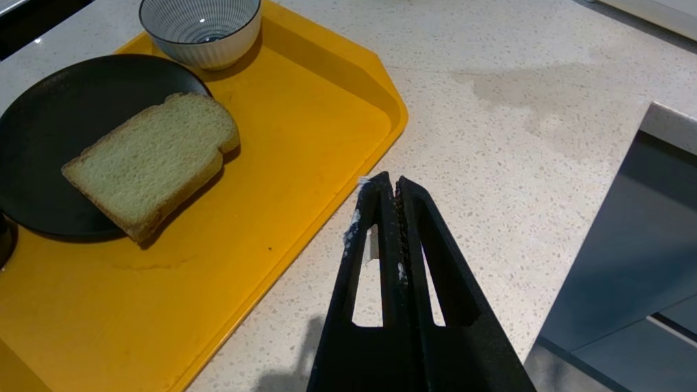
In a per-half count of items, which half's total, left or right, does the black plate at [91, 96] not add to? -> Right.
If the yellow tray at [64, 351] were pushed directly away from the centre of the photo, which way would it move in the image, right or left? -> Left.
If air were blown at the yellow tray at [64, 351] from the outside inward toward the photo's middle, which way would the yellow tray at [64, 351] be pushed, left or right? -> Right.
